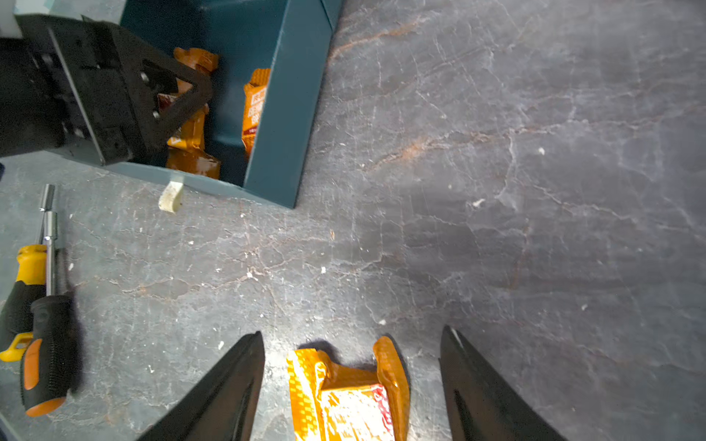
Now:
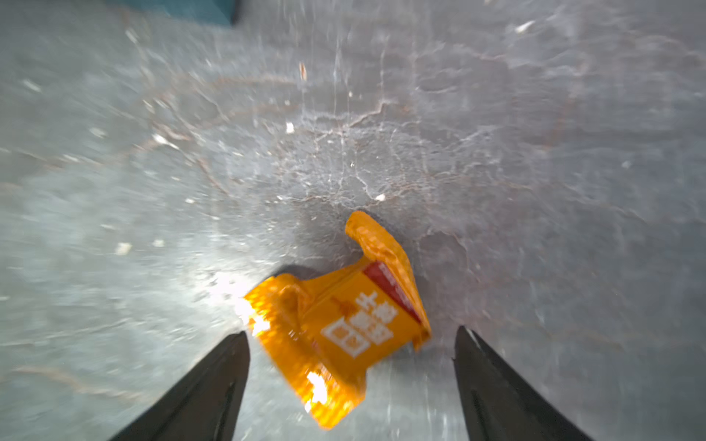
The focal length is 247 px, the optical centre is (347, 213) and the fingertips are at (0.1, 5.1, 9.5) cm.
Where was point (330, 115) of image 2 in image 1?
[348, 262]
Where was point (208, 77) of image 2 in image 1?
[279, 238]
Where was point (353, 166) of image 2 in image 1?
[363, 297]
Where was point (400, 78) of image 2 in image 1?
[393, 238]
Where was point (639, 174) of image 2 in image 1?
[598, 315]
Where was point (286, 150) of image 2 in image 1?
[320, 284]
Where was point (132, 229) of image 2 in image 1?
[227, 332]
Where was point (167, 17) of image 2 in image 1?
[260, 205]
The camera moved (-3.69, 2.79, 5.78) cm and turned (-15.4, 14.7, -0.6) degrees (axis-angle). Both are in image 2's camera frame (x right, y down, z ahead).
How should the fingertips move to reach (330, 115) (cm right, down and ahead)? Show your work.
Match in image 1: (348, 262)
Lens distortion: small, but non-square pixels can throw off triangulation
Depth ≈ 11.7 cm
Right of the camera ≈ -0.8 cm
Down from the camera ≈ -4.3 cm
From the fingertips = (right, down, depth) - fingertips = (-0.8, -4.3, 11.7) - (0.1, 5.1, 9.5) = (-0.9, -9.4, 2.2) cm
Is that point where the fingertips would close? no
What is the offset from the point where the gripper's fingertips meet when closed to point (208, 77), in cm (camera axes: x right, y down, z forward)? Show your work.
Match in image 1: (279, 238)
Lens distortion: small, but non-square pixels can throw off triangulation
Depth ≈ 11.9 cm
Right of the camera ≈ -6.7 cm
Down from the camera ≈ -6.1 cm
From the fingertips = (right, down, depth) - fingertips = (-6.7, -6.1, 11.9) - (0.1, 5.1, 9.5) = (-6.8, -11.2, 2.4) cm
Is that point where the fingertips would close? no
